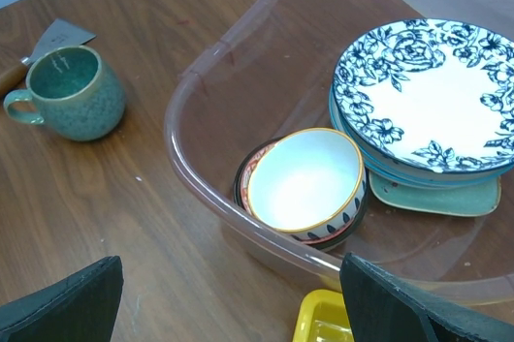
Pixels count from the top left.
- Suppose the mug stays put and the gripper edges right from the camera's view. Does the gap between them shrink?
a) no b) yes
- a) no
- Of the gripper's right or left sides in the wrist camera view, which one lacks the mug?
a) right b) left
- a) right
